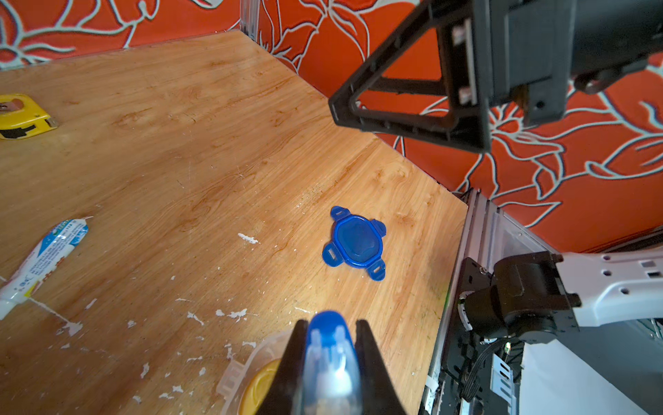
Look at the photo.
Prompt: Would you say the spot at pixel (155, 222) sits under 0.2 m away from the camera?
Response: no

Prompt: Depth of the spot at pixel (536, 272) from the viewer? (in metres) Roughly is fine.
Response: 0.28

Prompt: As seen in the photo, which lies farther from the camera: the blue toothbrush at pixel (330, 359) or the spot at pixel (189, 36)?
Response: spot at pixel (189, 36)

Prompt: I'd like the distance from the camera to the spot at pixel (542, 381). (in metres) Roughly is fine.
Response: 0.36

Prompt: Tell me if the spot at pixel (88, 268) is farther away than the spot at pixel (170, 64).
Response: no

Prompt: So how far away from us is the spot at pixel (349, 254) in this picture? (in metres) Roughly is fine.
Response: 0.35

